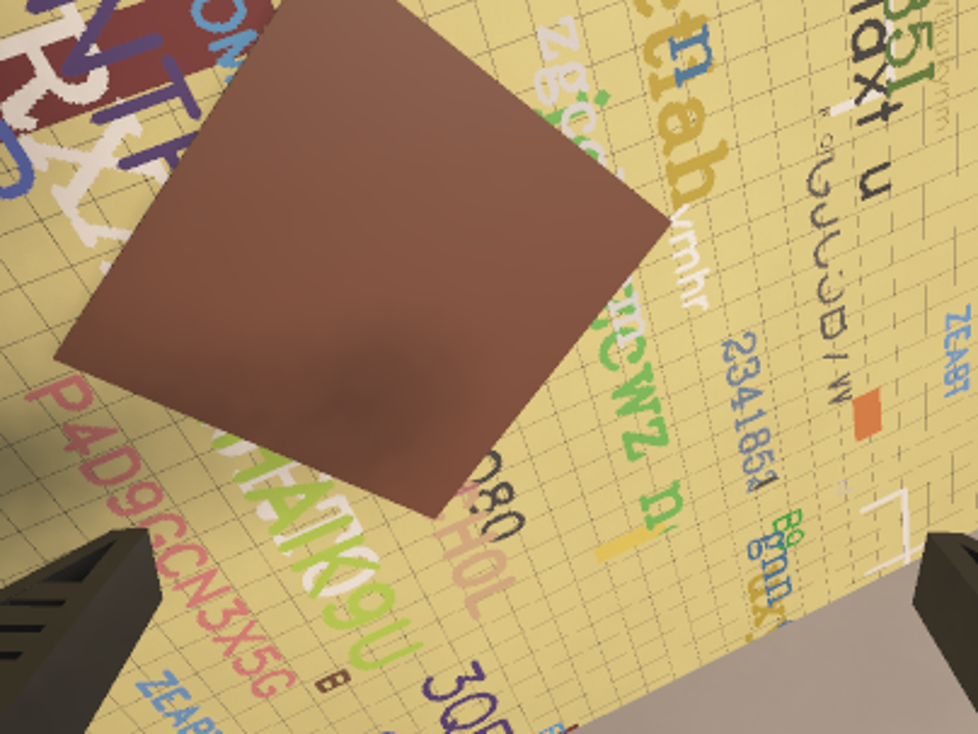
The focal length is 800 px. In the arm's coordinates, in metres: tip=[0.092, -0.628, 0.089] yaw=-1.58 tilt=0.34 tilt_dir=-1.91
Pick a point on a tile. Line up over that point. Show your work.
Tile: pixel (364, 250)
Where the gripper would land: (388, 249)
Gap right in the picture ≈ -0.006 m
Gap up in the picture ≈ 0.001 m
Picture right, in the arm's axes = (cos(yaw), sin(yaw)) = (cos(-1.58), sin(-1.58)) = (-0.009, -1.000)
Picture up, in the arm's axes = (-sin(yaw), cos(yaw)) = (1.000, -0.009)
Move = gap right × picture right + gap up × picture up = -0.006 × (-0.009, -1.000) + 0.001 × (1.000, -0.009) = (0.001, 0.006) m
Goal = tip + move = (0.092, -0.628) + (0.001, 0.006) = (0.093, -0.622) m
Length of the move = √(0.001² + 0.006²) = 0.006 m
Lined up already (within 0.02 m)? 0.006 < 0.02, so yes
